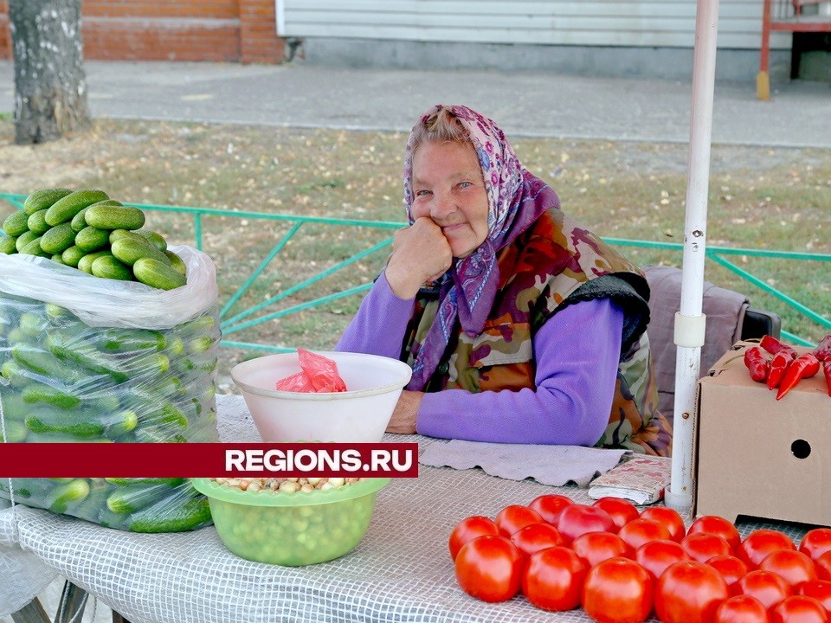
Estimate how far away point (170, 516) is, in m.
1.768
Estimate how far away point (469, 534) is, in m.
1.610
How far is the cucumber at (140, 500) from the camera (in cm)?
175.5
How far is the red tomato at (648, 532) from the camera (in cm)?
157.9
